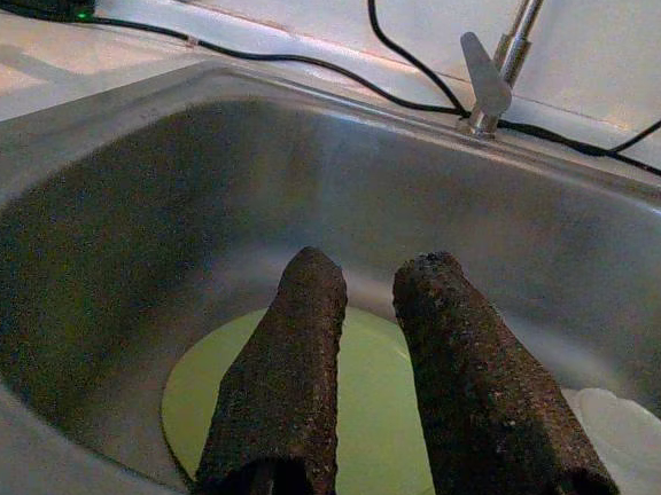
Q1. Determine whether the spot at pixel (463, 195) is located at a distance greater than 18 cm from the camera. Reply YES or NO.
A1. YES

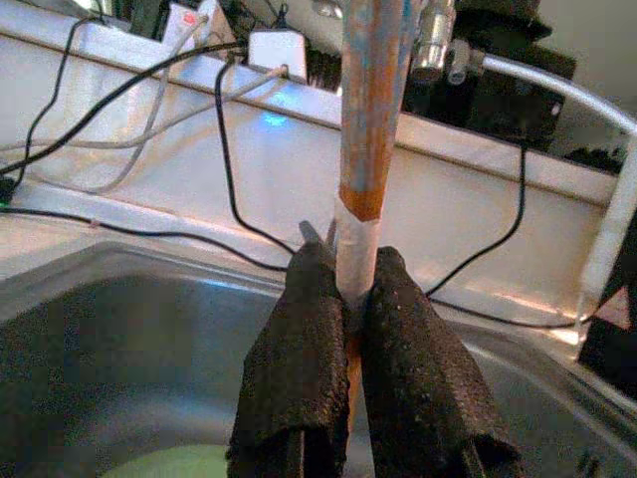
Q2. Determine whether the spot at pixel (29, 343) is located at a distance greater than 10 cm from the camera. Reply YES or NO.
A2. YES

